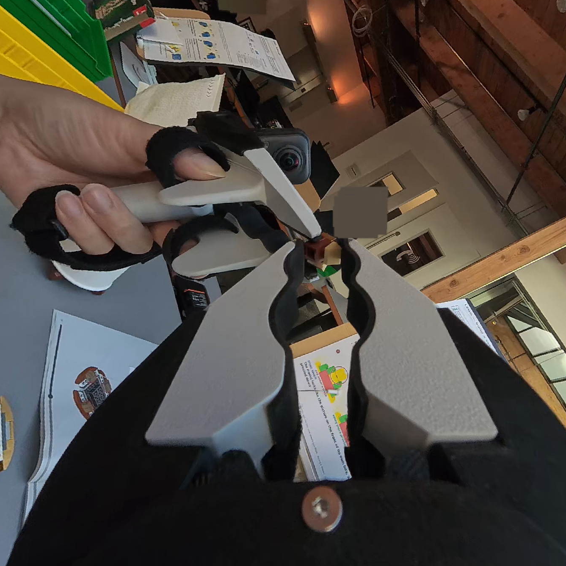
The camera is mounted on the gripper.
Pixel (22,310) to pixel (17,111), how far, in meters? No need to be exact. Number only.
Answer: 0.31
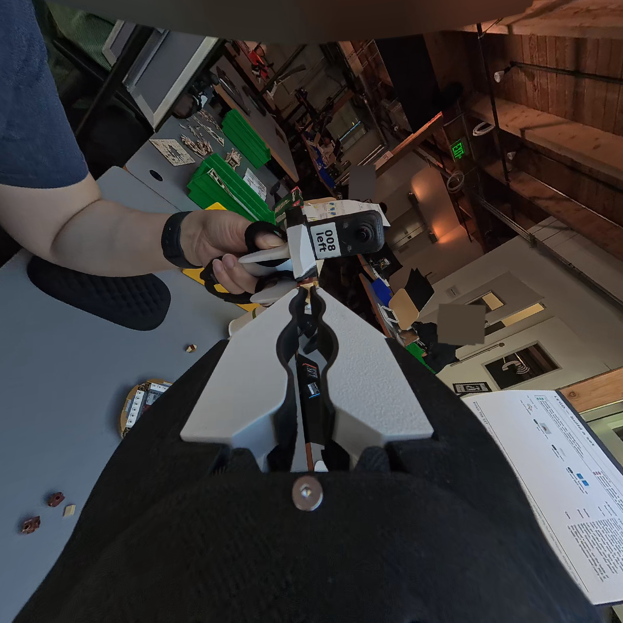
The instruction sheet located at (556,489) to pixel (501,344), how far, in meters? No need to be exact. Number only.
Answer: 4.62
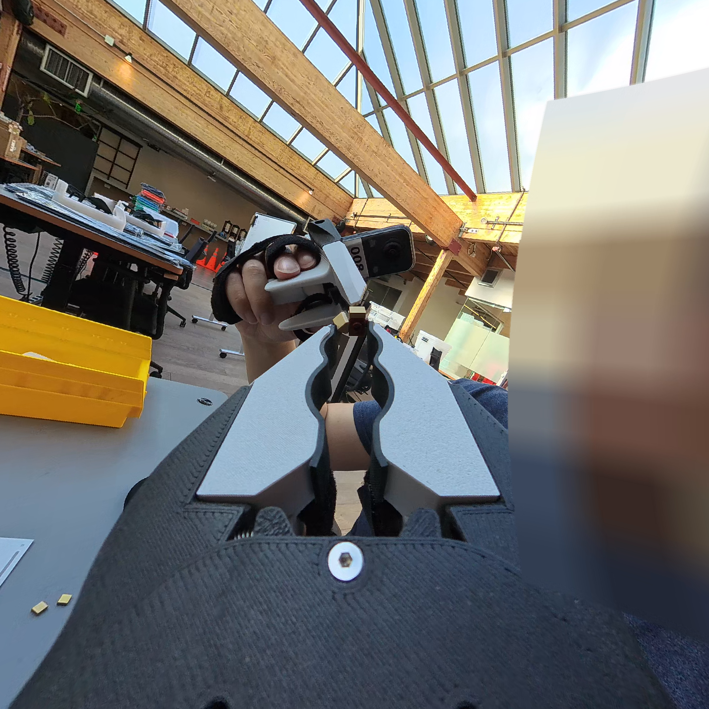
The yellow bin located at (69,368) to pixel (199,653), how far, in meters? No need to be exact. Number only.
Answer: 0.56
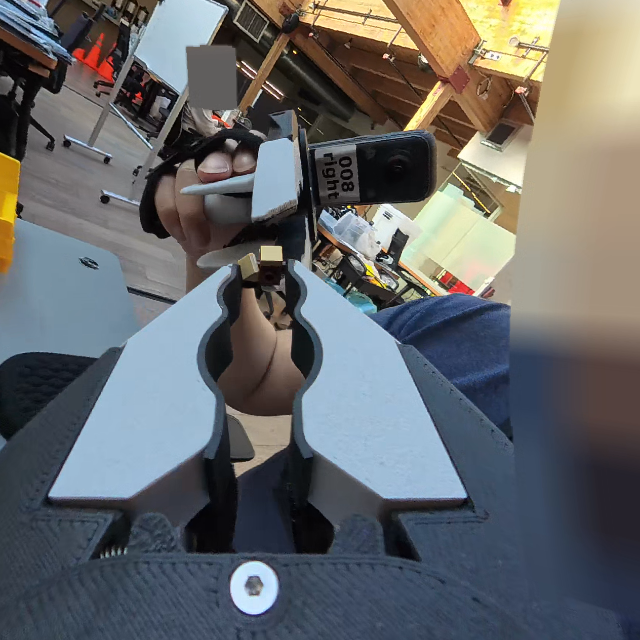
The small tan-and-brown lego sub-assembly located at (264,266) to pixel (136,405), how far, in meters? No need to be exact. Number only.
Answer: 0.08
